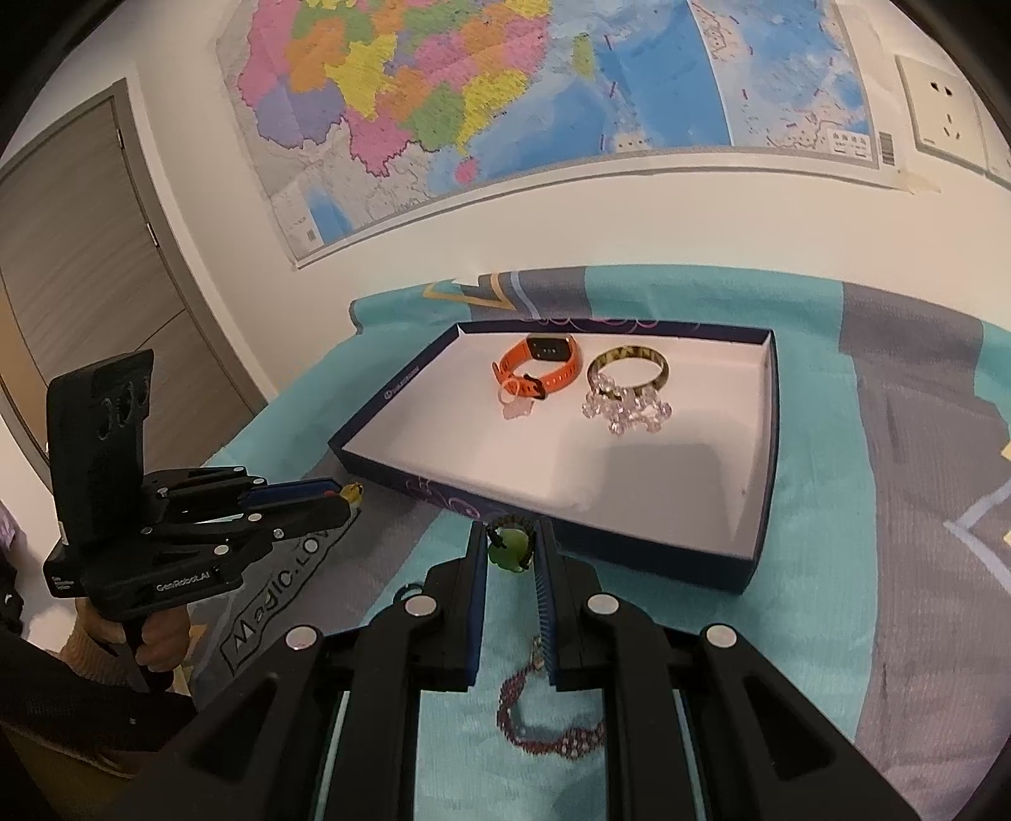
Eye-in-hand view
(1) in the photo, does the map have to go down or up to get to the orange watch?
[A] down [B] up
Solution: [A] down
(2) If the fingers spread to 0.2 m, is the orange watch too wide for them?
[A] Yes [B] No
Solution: [B] No
